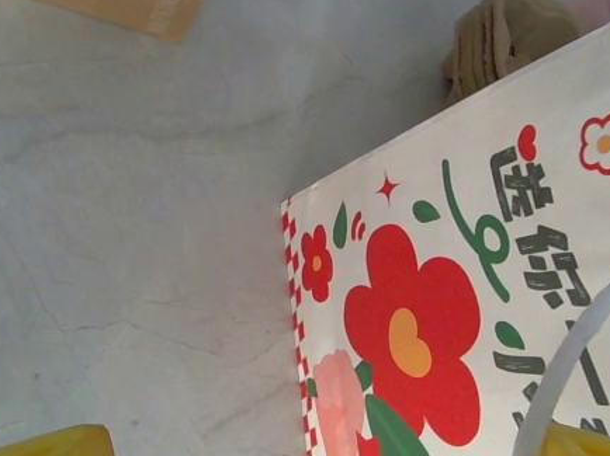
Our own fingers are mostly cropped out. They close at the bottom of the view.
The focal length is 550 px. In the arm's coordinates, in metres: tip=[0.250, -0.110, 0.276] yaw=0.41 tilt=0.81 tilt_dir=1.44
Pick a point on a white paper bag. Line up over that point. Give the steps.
White paper bag: pixel (499, 271)
Where the gripper would land: (95, 392)
Gap right in the picture: about 0.111 m
Gap up in the picture: about 0.048 m
Picture right, in the arm's axes = (cos(yaw), sin(yaw)) = (cos(0.41), sin(0.41)) = (0.917, 0.399)
Picture up, in the arm's axes = (-sin(yaw), cos(yaw)) = (-0.399, 0.917)
Move = gap right * picture right + gap up * picture up = 0.111 * (0.917, 0.399) + 0.048 * (-0.399, 0.917) = (0.083, 0.088) m
Goal = tip + move = (0.250, -0.110) + (0.083, 0.088) = (0.333, -0.022) m
Distance to move = sqrt(0.083^2 + 0.088^2) = 0.121 m
Already lined up (within 0.02 m)? 0.121 >= 0.02, so no
